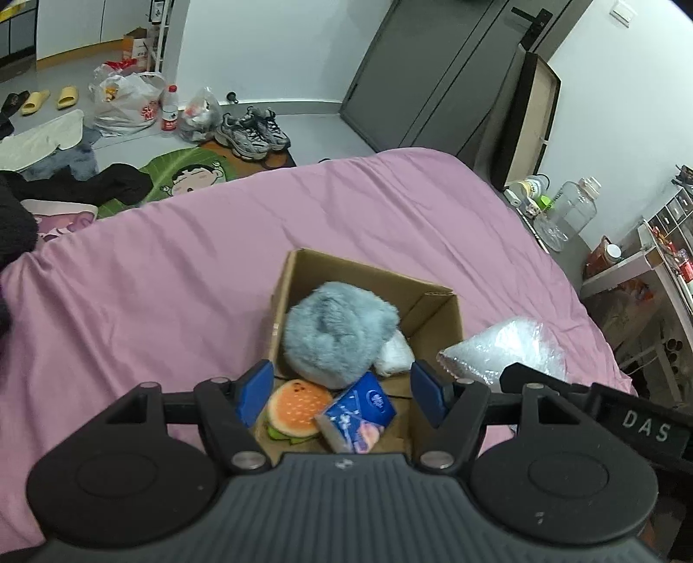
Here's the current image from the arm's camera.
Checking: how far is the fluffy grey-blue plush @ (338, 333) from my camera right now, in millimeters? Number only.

241

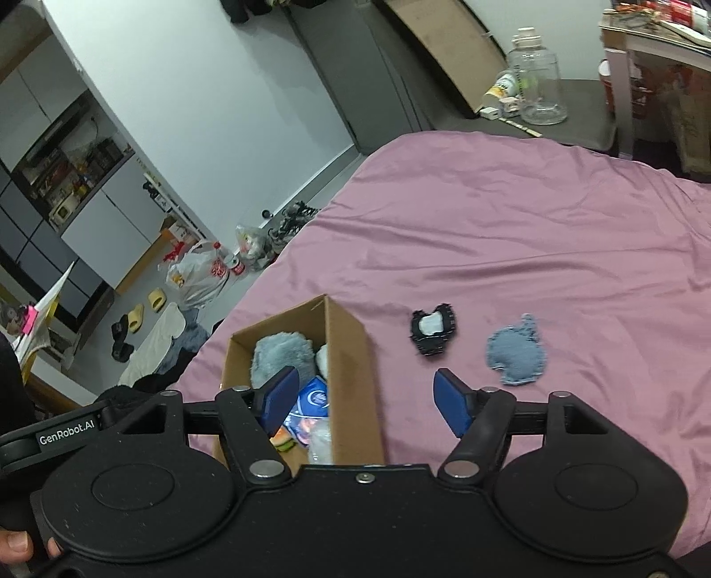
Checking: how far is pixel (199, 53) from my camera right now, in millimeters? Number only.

982

